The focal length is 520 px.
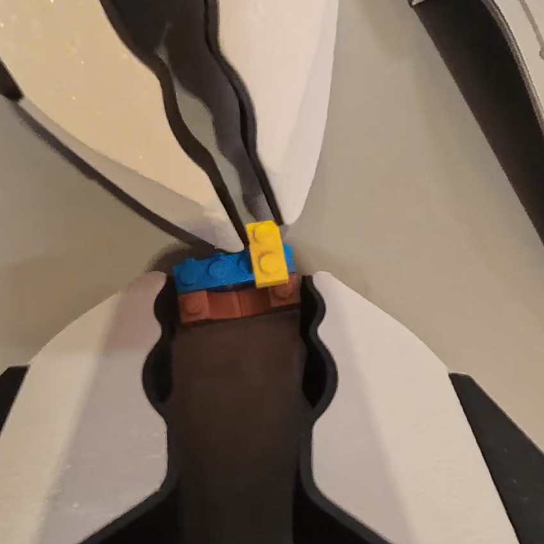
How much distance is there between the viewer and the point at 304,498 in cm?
7.1

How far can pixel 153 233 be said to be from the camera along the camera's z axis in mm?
154

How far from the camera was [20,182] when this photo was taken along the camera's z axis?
0.159 m

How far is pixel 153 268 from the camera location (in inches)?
5.95

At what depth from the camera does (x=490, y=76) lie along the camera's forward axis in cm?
16.8

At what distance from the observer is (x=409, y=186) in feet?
0.518

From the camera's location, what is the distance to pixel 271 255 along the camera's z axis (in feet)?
0.408

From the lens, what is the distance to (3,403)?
81 mm
